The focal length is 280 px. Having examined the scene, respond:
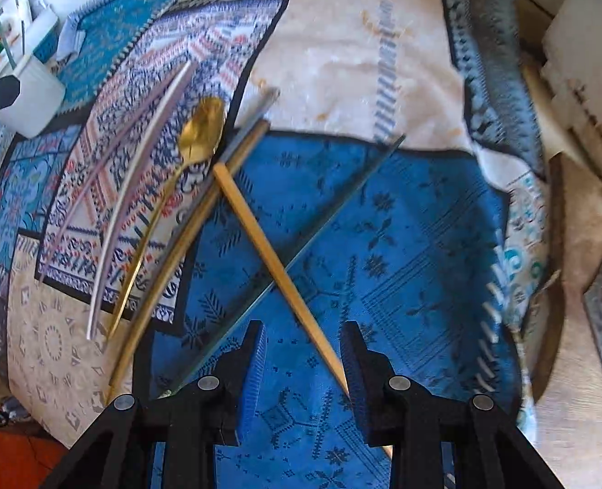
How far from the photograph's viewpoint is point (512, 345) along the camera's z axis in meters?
0.110

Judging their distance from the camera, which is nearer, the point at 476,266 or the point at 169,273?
the point at 476,266

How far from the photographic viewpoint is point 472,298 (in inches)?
5.15

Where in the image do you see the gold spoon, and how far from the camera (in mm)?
(201,131), 164 mm

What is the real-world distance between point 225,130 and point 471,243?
0.565 ft

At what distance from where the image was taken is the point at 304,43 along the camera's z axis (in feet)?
0.631

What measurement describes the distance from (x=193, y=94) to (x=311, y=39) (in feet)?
0.355

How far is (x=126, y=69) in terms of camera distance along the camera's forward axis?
0.702 ft

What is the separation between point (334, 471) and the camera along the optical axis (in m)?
0.126

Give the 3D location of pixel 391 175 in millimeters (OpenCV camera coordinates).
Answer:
(55, -43, 162)

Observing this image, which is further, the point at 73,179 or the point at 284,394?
the point at 73,179

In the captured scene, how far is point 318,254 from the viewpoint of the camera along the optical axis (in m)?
0.155

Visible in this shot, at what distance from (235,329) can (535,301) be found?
0.189m

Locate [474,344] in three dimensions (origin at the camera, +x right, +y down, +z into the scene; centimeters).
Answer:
(9.5, 5.3, 12.5)

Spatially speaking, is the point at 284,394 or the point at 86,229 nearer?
the point at 284,394

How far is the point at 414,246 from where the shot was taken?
151 mm

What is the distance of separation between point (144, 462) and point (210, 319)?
104 millimetres

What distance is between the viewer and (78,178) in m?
0.187
